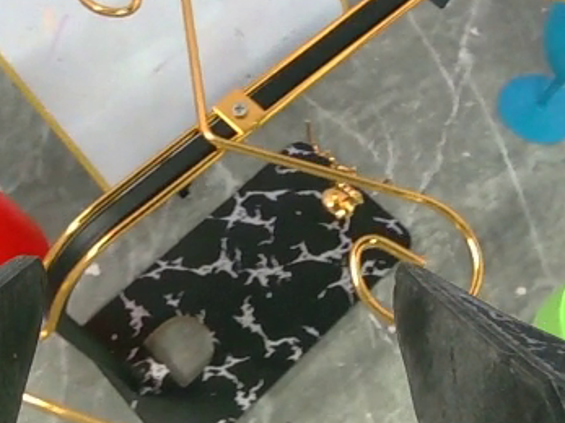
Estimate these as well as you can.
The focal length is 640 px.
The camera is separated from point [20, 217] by 38.7 cm.
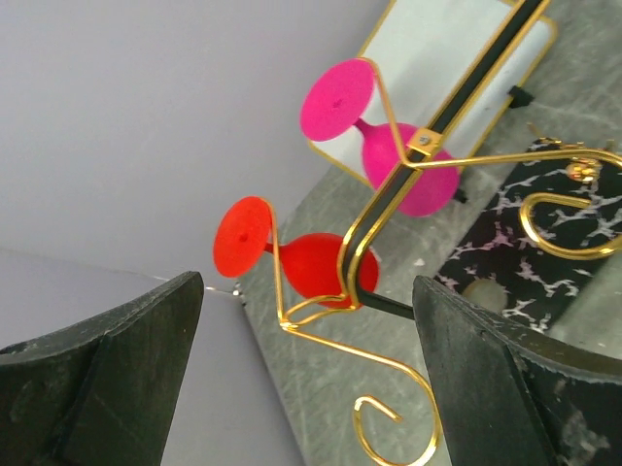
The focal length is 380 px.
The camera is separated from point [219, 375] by 63.2 cm.
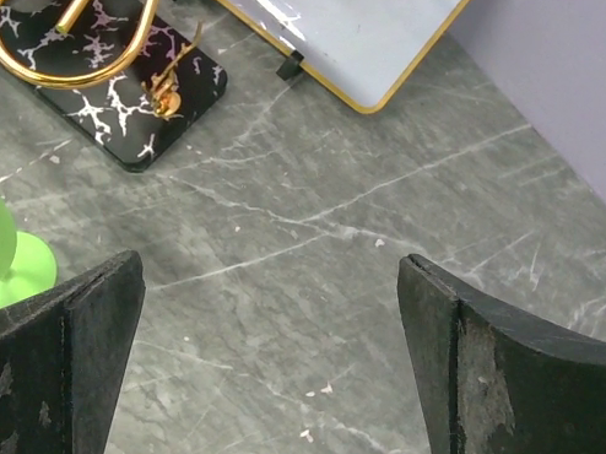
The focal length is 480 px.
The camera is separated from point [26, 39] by 43.2 cm.
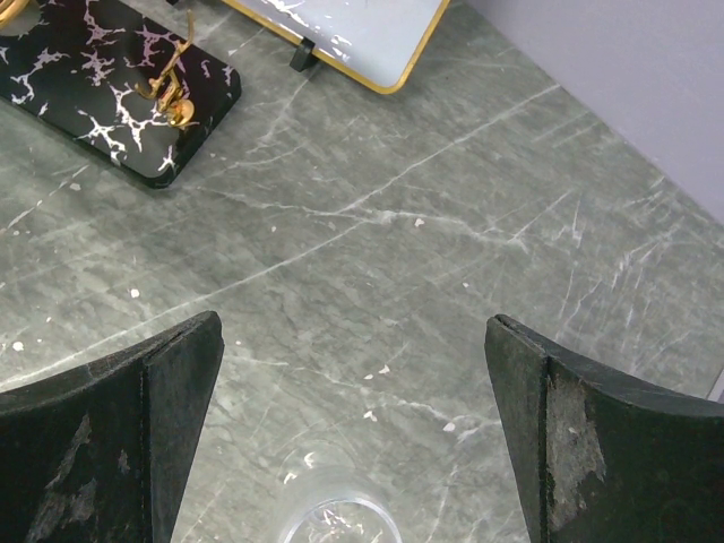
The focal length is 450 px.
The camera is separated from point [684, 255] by 48.8 cm.
